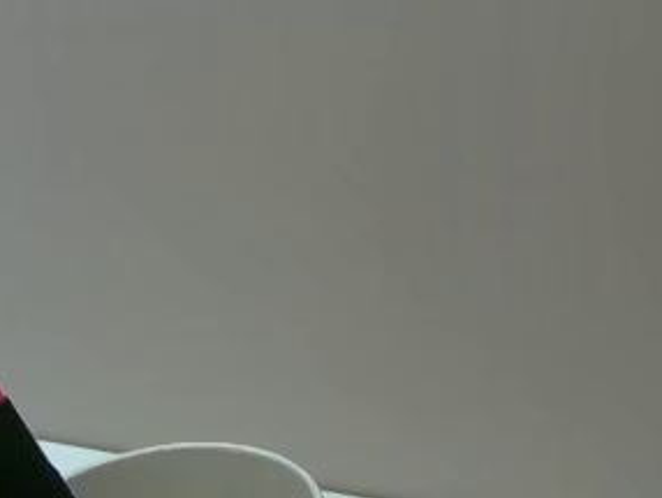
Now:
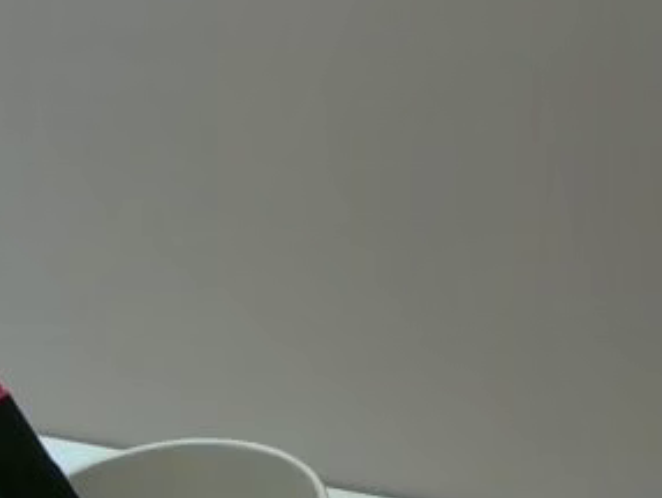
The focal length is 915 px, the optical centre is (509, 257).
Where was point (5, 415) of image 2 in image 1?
[4, 419]
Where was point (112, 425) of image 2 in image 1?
[108, 428]
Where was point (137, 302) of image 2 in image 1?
[136, 306]
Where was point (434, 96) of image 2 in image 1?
[432, 100]
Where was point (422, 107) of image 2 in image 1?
[420, 111]
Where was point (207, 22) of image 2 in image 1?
[206, 26]
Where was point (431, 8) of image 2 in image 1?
[430, 12]
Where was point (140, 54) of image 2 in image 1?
[139, 59]
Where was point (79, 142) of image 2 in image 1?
[79, 146]
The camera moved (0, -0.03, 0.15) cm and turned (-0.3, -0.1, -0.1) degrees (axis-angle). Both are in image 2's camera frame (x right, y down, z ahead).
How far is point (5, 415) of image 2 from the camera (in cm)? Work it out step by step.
Match in image 1: (4, 419)
Lens distortion: small
Without the rotation = (4, 419) rotated by (0.3, 0.1, 0.1) degrees = (6, 413)
Shift in y = 413 - 415 = -2 px, too small to triangulate
Depth ≈ 22.5 cm
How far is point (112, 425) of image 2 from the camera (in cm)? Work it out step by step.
Match in image 1: (108, 428)
Lens distortion: small
Without the rotation = (108, 428) rotated by (0.3, 0.1, 0.1) degrees = (110, 422)
Shift in y = 422 - 425 = -3 px, too small to triangulate
Depth ≈ 48.3 cm
